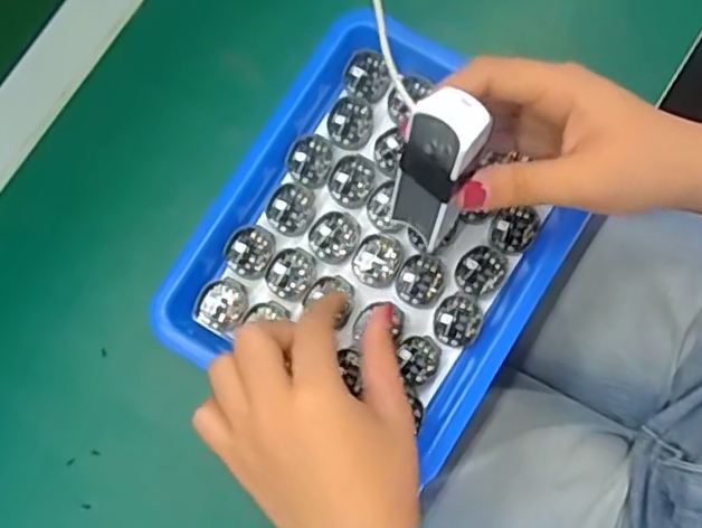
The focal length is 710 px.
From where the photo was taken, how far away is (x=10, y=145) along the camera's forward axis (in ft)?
1.406

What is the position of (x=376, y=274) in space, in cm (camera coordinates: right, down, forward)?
(1.4, 0.6, 38.9)

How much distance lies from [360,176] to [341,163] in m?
0.013

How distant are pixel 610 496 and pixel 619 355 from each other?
9.5 cm

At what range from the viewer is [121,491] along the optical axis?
0.388 m

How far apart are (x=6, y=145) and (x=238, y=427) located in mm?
247

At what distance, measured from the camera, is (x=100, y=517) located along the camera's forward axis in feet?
1.262

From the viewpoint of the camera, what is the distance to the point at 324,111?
1.349 feet

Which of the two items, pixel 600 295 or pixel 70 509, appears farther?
pixel 600 295

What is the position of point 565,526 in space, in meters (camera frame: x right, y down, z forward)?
(0.141, 0.172, 0.466)

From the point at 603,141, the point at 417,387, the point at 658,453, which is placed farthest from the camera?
the point at 658,453

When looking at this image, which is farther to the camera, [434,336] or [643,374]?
[643,374]

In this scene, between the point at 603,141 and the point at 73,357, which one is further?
the point at 73,357

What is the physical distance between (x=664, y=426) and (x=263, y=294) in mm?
287

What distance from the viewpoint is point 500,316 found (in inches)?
15.27

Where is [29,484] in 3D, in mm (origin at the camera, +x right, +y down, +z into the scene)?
(-175, 120, 385)

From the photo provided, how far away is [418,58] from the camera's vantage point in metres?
0.395

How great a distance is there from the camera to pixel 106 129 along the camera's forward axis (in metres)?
0.415

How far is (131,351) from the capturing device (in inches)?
15.80

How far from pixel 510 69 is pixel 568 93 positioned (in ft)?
0.086

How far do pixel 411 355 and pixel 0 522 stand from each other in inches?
9.36

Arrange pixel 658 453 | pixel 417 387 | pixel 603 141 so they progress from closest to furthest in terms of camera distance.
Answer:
pixel 603 141 < pixel 417 387 < pixel 658 453

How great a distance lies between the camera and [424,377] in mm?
376
